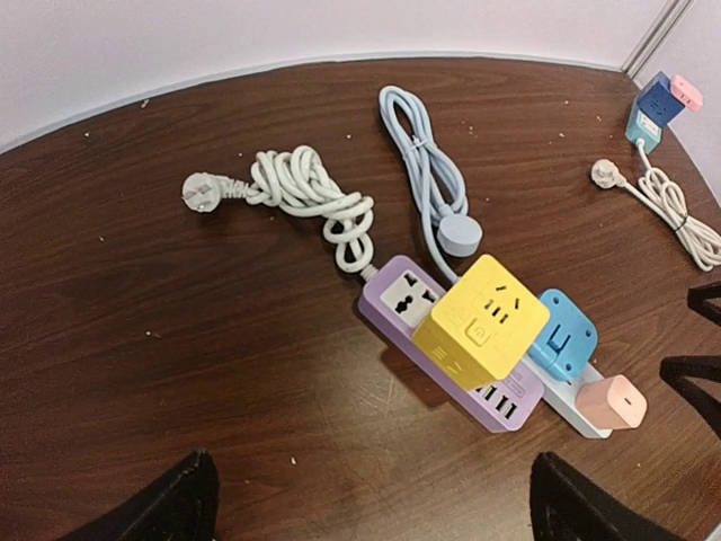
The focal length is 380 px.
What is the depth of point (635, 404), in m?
0.228
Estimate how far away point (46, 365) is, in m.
0.242
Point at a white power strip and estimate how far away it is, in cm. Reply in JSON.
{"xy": [559, 393], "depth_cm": 26.8}
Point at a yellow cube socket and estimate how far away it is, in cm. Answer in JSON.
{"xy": [487, 321], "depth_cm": 21.4}
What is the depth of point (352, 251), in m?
0.321
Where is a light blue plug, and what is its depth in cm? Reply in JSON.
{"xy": [564, 346], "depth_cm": 26.5}
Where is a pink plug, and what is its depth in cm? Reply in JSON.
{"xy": [614, 406], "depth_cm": 22.6}
